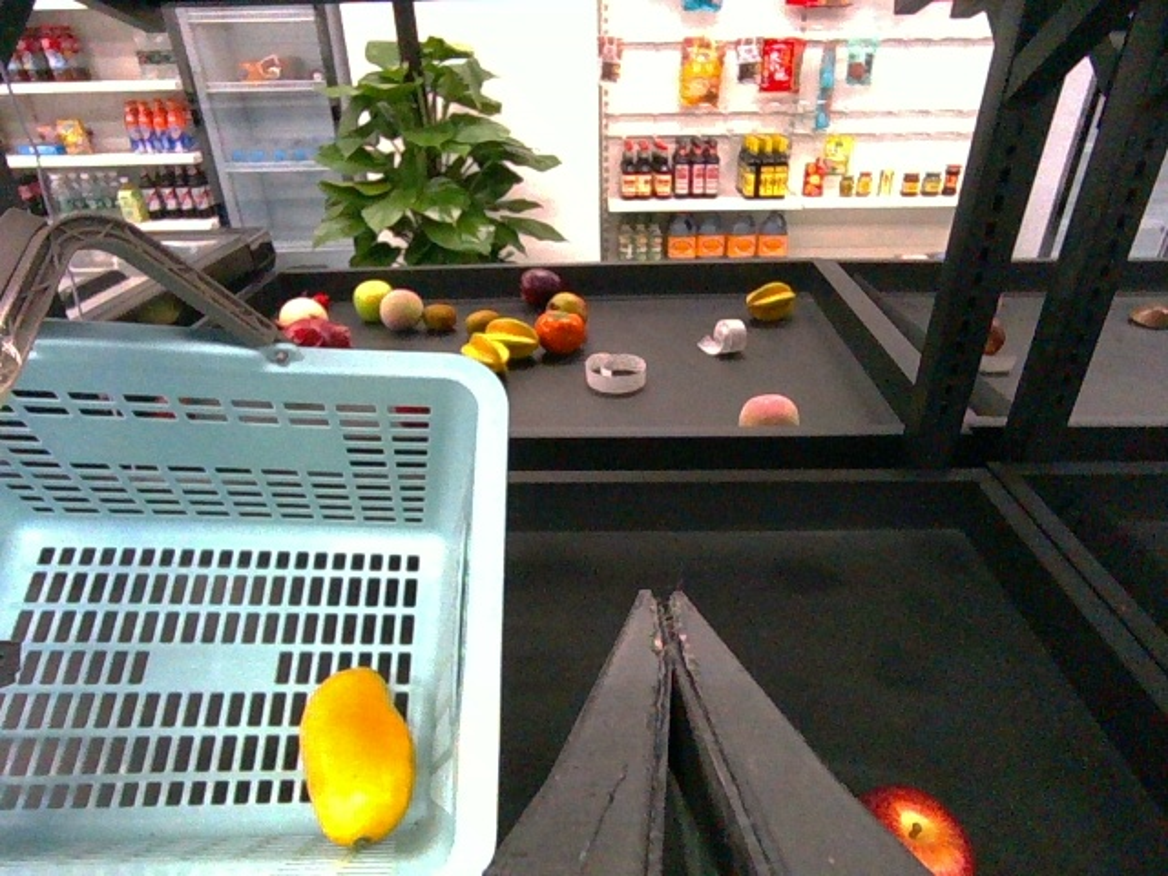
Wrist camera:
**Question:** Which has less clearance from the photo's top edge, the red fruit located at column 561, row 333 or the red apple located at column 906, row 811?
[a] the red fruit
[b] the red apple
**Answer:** [a] the red fruit

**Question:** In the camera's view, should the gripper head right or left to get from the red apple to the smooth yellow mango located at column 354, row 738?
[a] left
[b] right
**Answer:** [a] left

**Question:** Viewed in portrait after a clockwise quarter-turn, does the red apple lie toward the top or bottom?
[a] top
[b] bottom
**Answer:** [b] bottom

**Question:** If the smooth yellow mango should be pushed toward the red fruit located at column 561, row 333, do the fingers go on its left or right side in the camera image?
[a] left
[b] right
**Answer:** [a] left

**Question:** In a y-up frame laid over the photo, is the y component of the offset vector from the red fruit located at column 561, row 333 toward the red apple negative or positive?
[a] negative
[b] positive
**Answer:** [a] negative

